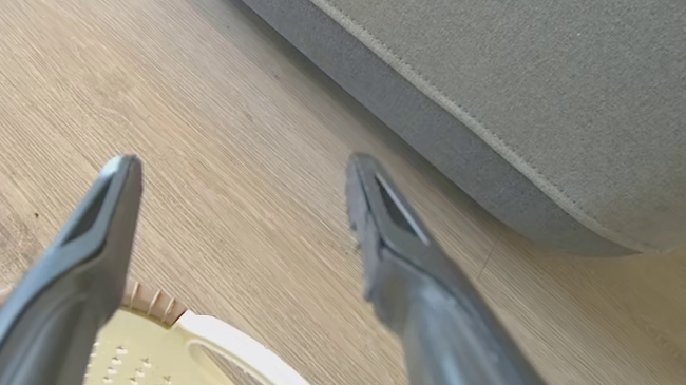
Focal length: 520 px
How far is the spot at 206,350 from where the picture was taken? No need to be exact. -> 22 centimeters
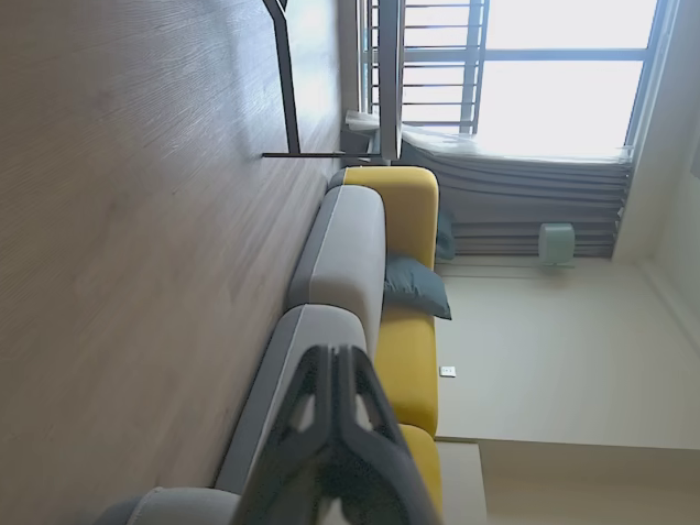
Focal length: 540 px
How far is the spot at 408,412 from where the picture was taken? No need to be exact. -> 221 centimeters
